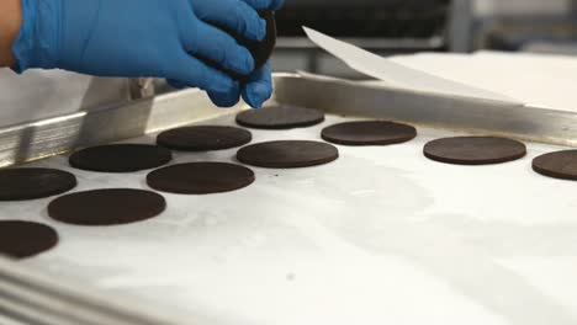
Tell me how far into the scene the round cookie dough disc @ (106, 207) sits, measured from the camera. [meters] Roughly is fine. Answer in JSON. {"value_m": 0.74}
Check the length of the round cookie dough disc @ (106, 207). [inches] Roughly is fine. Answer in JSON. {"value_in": 3}
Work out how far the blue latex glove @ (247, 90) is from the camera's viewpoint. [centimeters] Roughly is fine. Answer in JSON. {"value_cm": 88}
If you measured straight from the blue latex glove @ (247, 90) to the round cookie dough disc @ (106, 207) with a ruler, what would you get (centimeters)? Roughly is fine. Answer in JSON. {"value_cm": 17}
